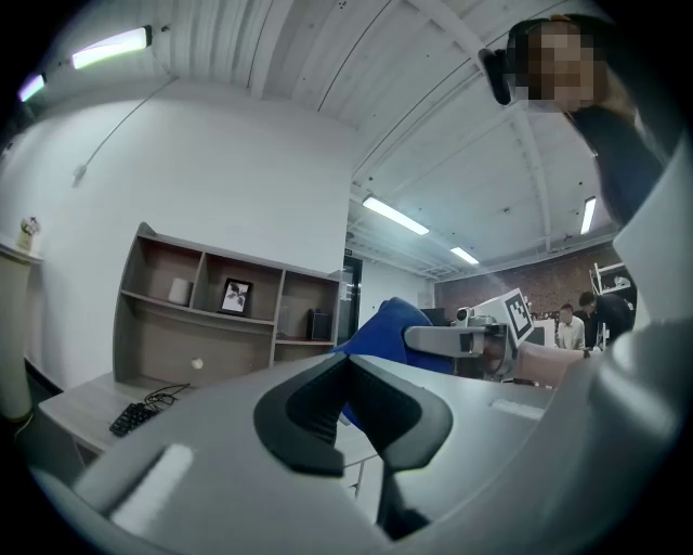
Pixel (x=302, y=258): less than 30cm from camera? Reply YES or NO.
NO
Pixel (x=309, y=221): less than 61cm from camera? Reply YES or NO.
NO
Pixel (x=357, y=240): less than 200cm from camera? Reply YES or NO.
NO
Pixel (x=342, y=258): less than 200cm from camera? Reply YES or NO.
YES
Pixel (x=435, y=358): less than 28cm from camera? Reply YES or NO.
YES
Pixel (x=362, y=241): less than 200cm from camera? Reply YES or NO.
NO
